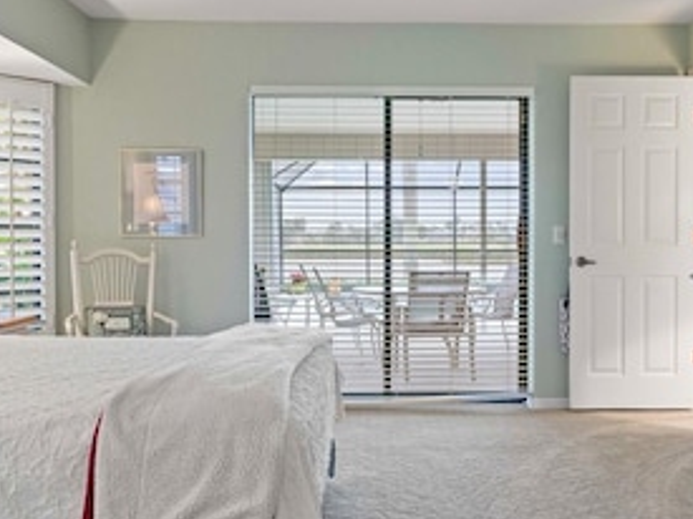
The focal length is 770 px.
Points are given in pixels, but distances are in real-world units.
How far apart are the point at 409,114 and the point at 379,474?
2.53 m

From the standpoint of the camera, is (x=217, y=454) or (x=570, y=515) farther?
(x=570, y=515)

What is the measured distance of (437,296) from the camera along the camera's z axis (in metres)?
5.21

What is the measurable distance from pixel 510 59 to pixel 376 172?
116cm

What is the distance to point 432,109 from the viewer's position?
5.15 metres

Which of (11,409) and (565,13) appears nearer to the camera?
(11,409)

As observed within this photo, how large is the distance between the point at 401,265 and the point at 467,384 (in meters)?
0.95

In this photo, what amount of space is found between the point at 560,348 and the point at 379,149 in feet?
5.92

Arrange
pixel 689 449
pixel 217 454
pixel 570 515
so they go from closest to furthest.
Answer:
pixel 217 454
pixel 570 515
pixel 689 449

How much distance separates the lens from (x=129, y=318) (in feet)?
16.2

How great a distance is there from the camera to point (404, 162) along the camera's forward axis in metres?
5.18

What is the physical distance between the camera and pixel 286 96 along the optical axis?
509 centimetres

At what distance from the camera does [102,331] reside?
16.0 ft

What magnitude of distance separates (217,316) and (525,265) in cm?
211

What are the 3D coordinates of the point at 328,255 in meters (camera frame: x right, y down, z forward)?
(-0.11, -0.03, 5.24)

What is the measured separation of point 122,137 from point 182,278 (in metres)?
1.01

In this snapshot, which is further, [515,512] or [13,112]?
[13,112]

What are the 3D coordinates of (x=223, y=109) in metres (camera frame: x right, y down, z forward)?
(-0.81, -0.99, 5.09)

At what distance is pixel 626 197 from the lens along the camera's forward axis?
4.85 m

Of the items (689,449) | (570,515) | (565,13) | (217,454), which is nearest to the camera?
(217,454)

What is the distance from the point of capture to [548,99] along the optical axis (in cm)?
504

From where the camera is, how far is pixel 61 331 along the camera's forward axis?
5.14m

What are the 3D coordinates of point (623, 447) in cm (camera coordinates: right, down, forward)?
(149, 101, 406)
